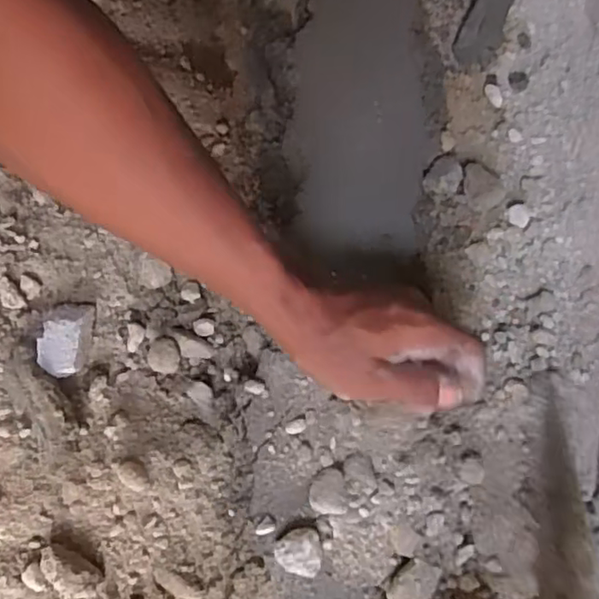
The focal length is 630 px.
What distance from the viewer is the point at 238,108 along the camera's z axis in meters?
0.526

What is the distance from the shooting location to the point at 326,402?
446 mm

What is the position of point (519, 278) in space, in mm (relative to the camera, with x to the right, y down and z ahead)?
(168, -16, 505)

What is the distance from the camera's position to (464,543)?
17.37 inches

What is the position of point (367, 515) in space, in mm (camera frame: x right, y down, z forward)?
(45, 145, 427)

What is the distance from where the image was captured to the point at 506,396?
1.554ft

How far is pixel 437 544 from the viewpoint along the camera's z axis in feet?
1.417

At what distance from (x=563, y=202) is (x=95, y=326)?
0.372 metres

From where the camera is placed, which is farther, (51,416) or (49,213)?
(49,213)

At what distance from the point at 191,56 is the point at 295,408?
1.059ft

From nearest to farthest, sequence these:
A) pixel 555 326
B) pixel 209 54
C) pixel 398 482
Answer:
pixel 398 482
pixel 555 326
pixel 209 54

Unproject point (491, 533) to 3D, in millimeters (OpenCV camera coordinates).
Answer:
(132, 162, 450)

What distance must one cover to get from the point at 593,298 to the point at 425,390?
0.179 metres

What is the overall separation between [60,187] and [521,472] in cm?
36.9

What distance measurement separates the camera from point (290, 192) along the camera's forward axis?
0.497 meters

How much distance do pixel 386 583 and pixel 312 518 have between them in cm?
6.4

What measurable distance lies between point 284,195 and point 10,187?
0.734 ft

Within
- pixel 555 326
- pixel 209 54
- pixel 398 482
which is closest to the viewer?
pixel 398 482

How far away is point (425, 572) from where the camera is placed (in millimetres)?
417

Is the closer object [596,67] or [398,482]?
[398,482]

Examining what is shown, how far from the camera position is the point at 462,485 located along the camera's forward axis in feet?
1.509

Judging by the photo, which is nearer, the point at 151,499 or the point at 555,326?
the point at 151,499

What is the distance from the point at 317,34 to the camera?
0.536 meters
